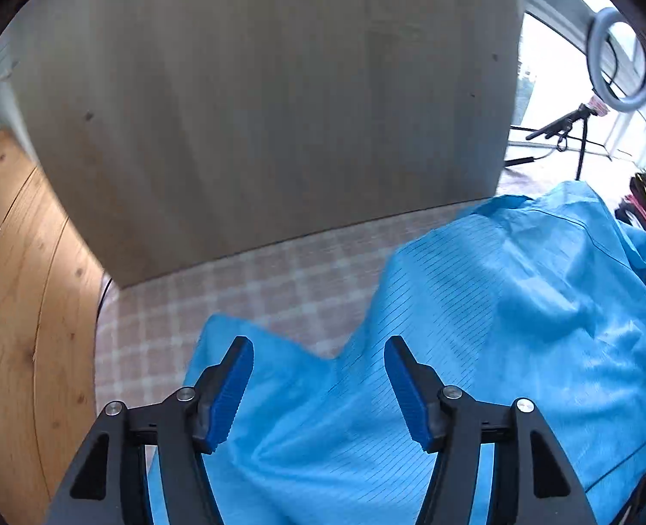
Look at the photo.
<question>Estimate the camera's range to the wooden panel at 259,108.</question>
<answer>around 18.7 centimeters</answer>
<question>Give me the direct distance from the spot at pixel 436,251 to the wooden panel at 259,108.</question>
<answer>around 19.6 centimeters</answer>
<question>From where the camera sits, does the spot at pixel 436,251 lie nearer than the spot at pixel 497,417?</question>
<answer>no</answer>
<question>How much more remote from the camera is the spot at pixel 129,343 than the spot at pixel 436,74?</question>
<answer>around 3.0 centimeters</answer>
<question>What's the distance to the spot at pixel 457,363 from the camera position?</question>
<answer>around 18.9 centimeters</answer>
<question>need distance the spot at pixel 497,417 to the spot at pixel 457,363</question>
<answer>around 14.3 centimeters</answer>
